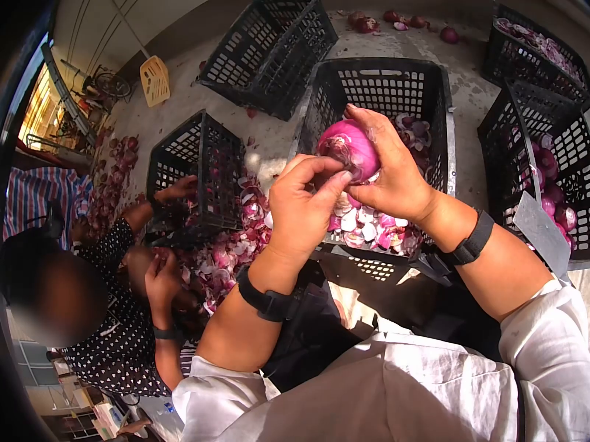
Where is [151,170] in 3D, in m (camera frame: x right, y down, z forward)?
(-0.628, -0.215, 0.816)

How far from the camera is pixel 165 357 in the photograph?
1.156 feet

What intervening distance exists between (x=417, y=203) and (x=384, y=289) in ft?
1.577

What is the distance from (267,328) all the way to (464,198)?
0.671m

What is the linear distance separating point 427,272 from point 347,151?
0.184 metres

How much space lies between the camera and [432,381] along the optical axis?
0.143 meters

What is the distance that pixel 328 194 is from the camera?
22.7 cm

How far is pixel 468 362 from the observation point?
14.4cm

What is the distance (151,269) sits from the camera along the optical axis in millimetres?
397

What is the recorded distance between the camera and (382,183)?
0.729 feet

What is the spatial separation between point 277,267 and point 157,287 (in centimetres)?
31.9

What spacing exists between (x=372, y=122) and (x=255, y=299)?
0.224 m

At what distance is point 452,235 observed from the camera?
0.198 meters

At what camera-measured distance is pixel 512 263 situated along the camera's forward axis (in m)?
0.153

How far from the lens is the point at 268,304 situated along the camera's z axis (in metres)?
0.236

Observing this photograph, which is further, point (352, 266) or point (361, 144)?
point (352, 266)

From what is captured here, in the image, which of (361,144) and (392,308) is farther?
(392,308)

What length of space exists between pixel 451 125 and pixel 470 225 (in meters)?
0.285

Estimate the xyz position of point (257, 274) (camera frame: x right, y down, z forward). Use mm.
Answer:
(-41, 58, 237)

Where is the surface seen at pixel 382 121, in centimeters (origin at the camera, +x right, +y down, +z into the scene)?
(9.3, -10.8, 21.3)
